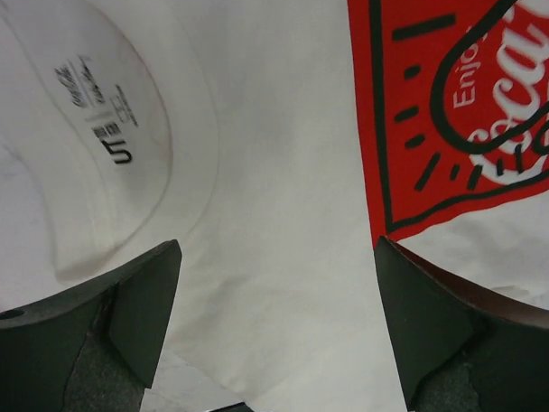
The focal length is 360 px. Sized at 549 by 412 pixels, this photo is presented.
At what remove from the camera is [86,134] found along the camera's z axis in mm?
168

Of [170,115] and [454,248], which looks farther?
[454,248]

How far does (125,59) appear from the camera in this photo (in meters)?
0.157

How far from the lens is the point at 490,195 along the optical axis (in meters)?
0.249

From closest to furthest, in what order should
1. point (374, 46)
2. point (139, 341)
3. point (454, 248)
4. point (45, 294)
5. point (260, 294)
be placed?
1. point (139, 341)
2. point (374, 46)
3. point (45, 294)
4. point (260, 294)
5. point (454, 248)

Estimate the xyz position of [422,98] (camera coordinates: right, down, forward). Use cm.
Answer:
(8.4, -6.2, 19.9)

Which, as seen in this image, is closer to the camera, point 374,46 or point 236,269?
point 374,46

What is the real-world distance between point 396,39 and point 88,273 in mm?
212

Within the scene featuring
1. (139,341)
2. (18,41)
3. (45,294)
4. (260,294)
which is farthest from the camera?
(260,294)

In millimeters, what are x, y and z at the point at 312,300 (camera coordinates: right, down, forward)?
(28, 69, 258)

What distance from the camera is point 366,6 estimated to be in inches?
6.64

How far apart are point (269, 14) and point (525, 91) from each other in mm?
166

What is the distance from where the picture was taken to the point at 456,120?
0.212 metres

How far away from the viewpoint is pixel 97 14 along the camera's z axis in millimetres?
147

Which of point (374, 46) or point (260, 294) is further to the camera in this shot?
point (260, 294)

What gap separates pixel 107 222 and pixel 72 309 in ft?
0.404

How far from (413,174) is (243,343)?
0.170 meters

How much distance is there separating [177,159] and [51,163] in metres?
0.059

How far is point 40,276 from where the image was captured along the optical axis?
19.8cm

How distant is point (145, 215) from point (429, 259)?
205 mm

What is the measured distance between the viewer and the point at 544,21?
19.4 centimetres

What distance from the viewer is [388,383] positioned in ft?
1.112

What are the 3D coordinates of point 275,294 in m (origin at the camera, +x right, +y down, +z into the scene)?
(0.001, 0.062, 0.247)
